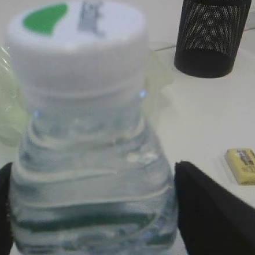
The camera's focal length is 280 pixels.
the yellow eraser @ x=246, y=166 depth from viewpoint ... 9.5 inches
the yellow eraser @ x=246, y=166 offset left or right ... Right: 4.9 inches
